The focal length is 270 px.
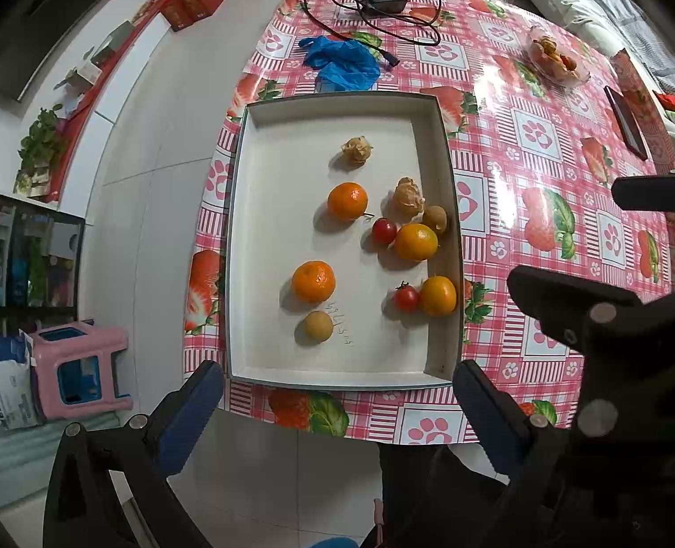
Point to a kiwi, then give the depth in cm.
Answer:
[435,218], 22.8 cm

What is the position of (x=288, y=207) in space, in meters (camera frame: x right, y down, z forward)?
(-0.049, -0.067, 0.265)

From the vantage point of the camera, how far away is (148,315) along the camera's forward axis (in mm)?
870

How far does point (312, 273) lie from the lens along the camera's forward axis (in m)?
0.226

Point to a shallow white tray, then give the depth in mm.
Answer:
[238,247], 259 mm

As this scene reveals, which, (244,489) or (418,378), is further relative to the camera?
(244,489)

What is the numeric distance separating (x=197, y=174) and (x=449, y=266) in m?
0.995

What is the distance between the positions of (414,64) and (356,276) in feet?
0.952

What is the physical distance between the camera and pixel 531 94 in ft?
0.826

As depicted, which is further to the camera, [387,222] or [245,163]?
[245,163]

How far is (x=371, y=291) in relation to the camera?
0.249m

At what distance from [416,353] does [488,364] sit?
7.9 cm

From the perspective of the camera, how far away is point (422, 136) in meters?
0.260

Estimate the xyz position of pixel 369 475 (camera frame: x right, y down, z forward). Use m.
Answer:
(0.106, 0.674, 0.738)

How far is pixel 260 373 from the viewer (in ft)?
0.809

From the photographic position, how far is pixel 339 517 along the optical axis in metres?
0.724

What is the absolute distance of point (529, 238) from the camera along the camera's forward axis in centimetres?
23.9

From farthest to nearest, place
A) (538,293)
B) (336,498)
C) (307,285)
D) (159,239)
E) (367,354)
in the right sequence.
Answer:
(159,239)
(336,498)
(367,354)
(307,285)
(538,293)

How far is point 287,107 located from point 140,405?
4.035 ft
